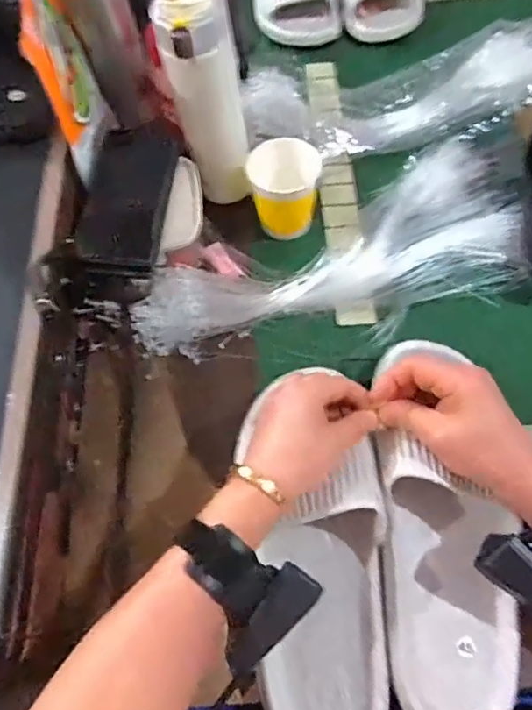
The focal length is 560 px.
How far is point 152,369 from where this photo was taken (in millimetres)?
528

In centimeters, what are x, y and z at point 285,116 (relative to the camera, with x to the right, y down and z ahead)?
(2.3, -28.6, 66.0)

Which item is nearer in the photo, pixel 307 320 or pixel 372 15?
pixel 307 320

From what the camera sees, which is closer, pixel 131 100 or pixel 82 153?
pixel 82 153

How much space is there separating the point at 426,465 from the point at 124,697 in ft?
0.802

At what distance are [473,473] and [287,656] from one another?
18.8 cm

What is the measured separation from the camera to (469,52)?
0.686 m

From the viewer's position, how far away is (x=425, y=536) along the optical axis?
17.41 inches

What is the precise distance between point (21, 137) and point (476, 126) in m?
0.500

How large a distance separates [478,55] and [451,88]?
5.7 cm

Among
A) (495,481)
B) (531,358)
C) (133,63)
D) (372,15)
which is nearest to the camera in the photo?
(495,481)

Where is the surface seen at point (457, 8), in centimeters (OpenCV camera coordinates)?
(25.5, -46.2, 73.3)

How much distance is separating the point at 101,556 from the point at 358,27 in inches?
27.77

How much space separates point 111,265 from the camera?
511 mm

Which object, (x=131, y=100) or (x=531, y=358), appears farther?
(x=131, y=100)

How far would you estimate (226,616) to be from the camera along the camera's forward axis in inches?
14.09

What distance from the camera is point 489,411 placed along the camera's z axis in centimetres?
39.1

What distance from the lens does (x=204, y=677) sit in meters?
0.346

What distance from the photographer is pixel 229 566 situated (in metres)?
0.363

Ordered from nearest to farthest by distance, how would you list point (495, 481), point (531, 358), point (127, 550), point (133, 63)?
point (495, 481)
point (127, 550)
point (531, 358)
point (133, 63)

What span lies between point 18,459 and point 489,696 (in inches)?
14.40

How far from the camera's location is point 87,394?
0.528 m

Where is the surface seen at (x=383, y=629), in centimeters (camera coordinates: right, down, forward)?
(8.5, 19.9, 40.9)
